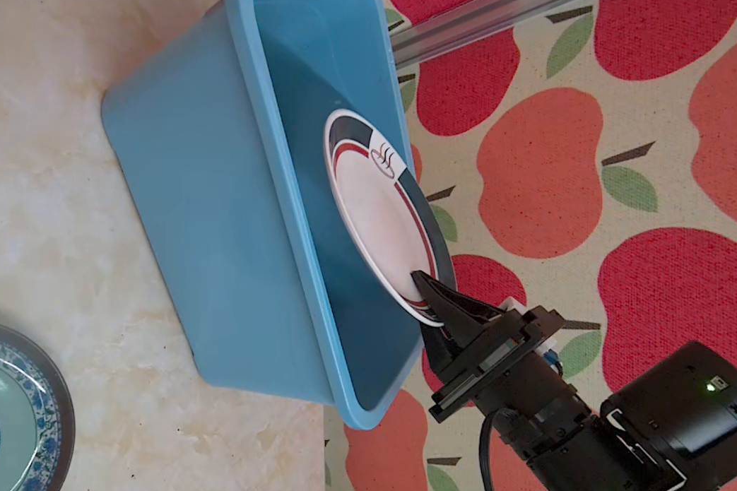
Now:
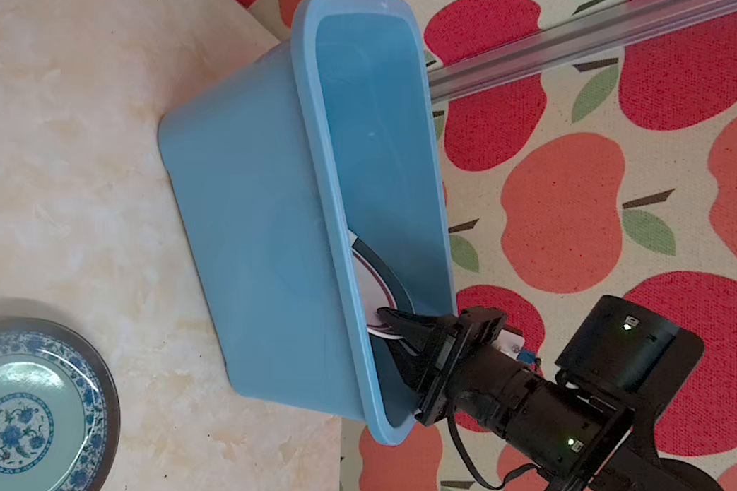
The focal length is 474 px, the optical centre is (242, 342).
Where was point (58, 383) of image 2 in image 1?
[2, 387]
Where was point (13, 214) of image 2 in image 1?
out of view
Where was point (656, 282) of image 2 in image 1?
[638, 241]
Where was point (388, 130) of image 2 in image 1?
[351, 95]
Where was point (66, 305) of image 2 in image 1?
[6, 303]
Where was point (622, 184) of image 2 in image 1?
[600, 140]
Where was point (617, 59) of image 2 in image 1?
[592, 7]
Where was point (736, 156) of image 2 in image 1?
[718, 103]
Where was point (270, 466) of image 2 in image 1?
[248, 456]
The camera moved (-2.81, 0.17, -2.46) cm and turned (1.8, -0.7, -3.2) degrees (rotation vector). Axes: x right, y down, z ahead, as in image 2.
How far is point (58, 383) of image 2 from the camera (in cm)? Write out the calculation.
Match in image 1: (2, 387)
Lens distortion: small
Corrected for the turn = (2, 387) rotated by (-1.8, 0.7, 3.2) degrees = (6, 388)
Parallax in x = 6 − 58 = -52 px
Pixels from centre = 6 − 242 = -236 px
Depth = (focal length × move right − pixels from centre × move ahead) ÷ parallax = (474 × (-2.81) − (-236) × (-2.46)) ÷ (-52) = (-1331.94 − 580.56) ÷ (-52) = -1912.5 ÷ (-52) = 36.8 cm
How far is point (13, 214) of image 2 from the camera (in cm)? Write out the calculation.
Match in image 1: out of view, so can't triangulate
Depth ≈ 34.5 cm
